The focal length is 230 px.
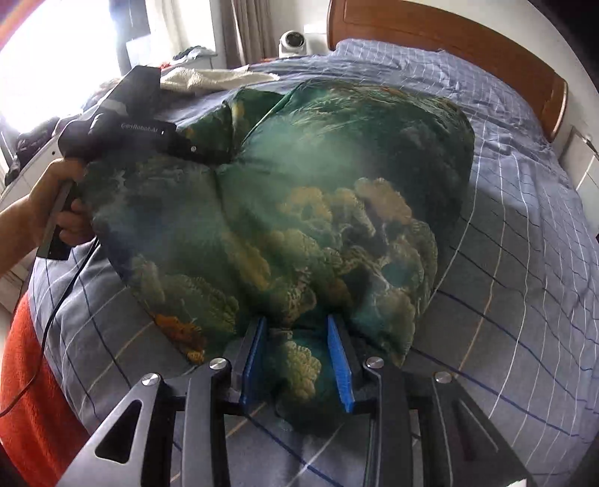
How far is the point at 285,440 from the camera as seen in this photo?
0.334ft

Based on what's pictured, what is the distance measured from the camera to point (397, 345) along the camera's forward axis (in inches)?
4.49

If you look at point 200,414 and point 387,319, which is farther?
point 387,319

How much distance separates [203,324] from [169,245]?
48 mm

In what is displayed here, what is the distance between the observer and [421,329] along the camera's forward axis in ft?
0.44

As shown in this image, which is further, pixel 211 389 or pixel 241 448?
pixel 241 448

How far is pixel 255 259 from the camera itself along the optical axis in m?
0.12

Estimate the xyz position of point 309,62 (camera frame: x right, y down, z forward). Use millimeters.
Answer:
(61, -834, 714)

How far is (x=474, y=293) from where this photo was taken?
0.15 meters

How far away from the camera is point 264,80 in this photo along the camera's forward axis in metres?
0.48

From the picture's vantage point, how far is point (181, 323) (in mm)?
115

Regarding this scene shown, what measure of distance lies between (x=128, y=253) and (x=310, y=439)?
15.1cm

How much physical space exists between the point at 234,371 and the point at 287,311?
0.05 meters

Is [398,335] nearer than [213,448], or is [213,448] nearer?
[213,448]

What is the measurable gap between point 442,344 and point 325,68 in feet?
3.04

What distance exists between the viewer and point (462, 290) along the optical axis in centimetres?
14.9

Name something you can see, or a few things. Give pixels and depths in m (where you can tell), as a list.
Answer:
- cream blanket (210, 77): 0.452 m
- headboard (449, 41)
- bedcover (524, 232)

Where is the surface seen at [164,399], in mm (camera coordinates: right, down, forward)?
(-45, 49, 60)
